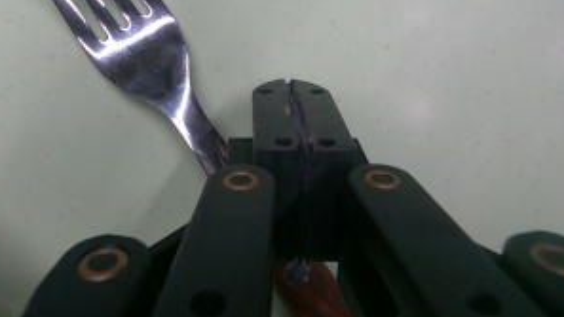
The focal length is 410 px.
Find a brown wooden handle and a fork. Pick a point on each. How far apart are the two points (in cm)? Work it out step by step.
Brown wooden handle: pixel (312, 298), depth ~ 9.3 cm
Fork: pixel (137, 54), depth ~ 11.0 cm
Gap in the image plane ~ 7.4 cm
Depth gap = 11.0 - 9.3 = 1.7 cm
Total distance = sqrt(gap in the image plane**2 + depth gap**2) = sqrt(7.4**2 + 1.7**2) = 7.6 cm
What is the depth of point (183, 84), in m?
0.110
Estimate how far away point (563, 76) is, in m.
0.121
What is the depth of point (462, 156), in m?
0.115
